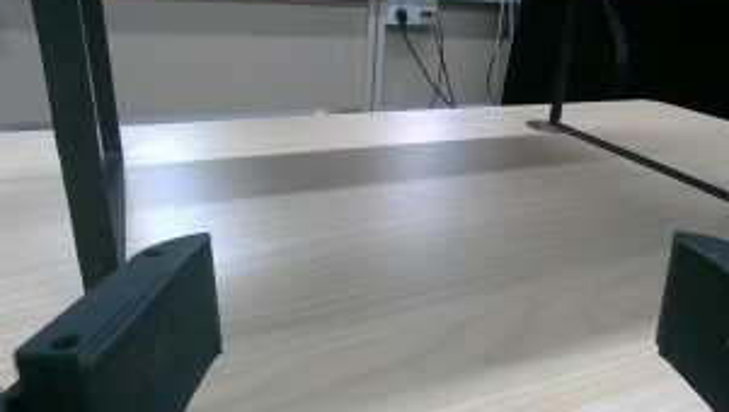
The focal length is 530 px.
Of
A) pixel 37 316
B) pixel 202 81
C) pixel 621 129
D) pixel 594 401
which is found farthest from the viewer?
pixel 202 81

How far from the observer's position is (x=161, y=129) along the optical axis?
446mm

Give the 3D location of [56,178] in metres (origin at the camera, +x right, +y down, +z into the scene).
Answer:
(-0.197, -0.018, 0.349)

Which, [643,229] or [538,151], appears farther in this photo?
[538,151]

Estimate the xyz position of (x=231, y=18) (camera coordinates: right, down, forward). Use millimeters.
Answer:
(-326, -462, 1329)

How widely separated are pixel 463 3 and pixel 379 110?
0.392 meters

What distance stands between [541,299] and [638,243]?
0.098m

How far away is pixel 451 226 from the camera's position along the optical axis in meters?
0.304

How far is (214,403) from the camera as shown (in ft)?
0.561

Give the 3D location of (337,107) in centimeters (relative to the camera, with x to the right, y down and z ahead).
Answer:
(-7.3, -28.0, 152.0)

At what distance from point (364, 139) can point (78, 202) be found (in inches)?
11.03

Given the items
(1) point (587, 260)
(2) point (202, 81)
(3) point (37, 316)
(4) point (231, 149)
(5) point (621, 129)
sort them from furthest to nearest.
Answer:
(2) point (202, 81)
(5) point (621, 129)
(4) point (231, 149)
(1) point (587, 260)
(3) point (37, 316)

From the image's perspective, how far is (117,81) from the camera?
1306 mm

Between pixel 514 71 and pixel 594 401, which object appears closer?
pixel 594 401

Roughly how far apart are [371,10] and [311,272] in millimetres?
1299

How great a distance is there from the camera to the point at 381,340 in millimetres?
204

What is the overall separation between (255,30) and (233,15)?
0.061m

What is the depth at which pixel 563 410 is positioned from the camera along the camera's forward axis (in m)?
0.170

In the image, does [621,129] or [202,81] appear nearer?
[621,129]

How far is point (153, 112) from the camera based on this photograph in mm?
1363

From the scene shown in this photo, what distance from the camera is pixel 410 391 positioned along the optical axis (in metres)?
0.178

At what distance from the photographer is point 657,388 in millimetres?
181

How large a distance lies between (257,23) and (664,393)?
1342 millimetres
